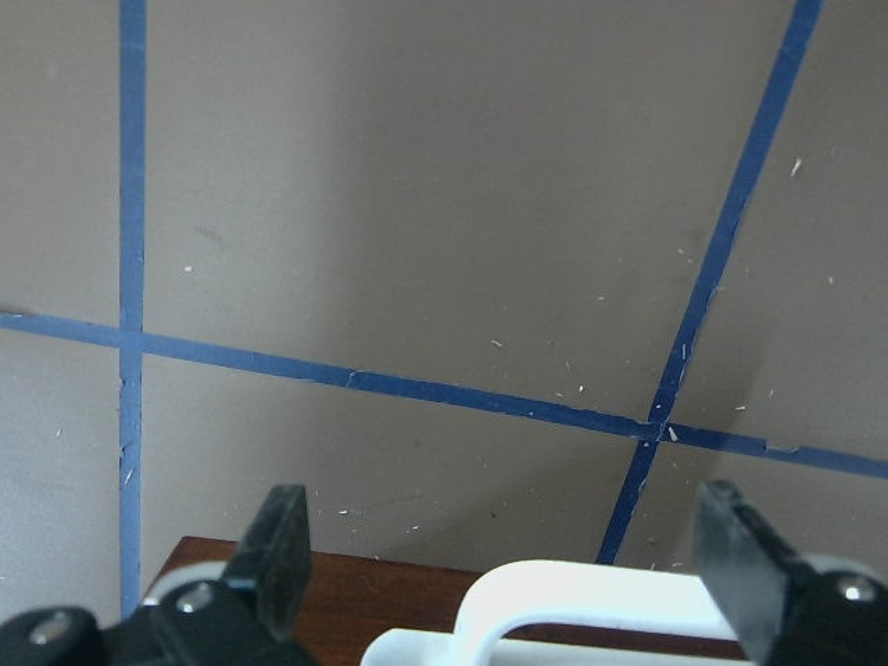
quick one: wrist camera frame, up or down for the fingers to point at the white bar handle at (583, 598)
Down.

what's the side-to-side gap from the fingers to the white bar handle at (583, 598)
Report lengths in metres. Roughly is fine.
Right by 0.02m.

